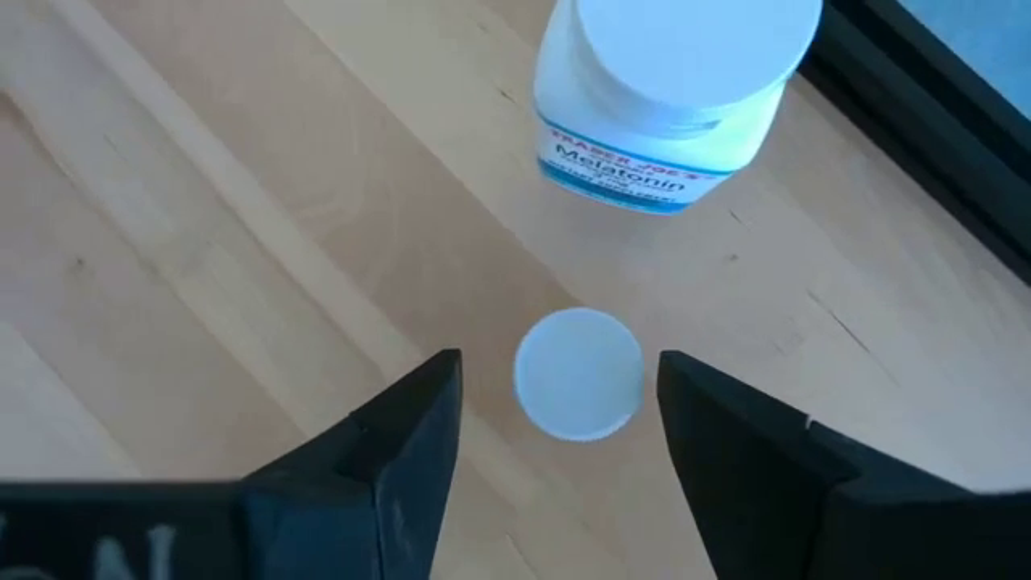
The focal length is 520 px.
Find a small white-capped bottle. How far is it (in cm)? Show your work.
Location: (577, 374)
Opposite edges: (578, 308), (578, 440)
Span in the image = 440 - 308 = 132 px
True span ~ 2.4 cm
Depth = focal length * true span / span in the image = 520 * 2.4 / 132 = 9.5 cm
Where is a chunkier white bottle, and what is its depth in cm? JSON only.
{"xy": [677, 89], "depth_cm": 8.0}
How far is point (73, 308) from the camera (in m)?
0.170
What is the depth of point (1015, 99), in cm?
14.2
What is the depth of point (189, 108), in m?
0.170
